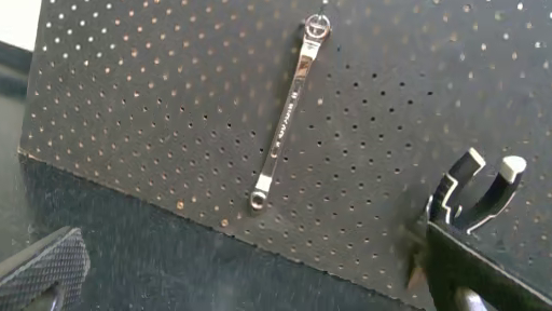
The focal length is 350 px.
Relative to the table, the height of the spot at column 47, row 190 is 0 millimeters.
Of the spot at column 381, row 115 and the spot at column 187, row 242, the spot at column 381, row 115 is higher.
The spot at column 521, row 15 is 288 millimeters above the table.
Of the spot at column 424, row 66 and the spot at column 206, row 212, the spot at column 424, row 66 is higher.
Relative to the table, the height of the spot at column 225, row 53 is 184 millimeters.
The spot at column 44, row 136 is 31 millimeters above the table.
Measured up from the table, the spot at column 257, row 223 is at 26 millimeters.
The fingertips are 199 millimeters off the table.
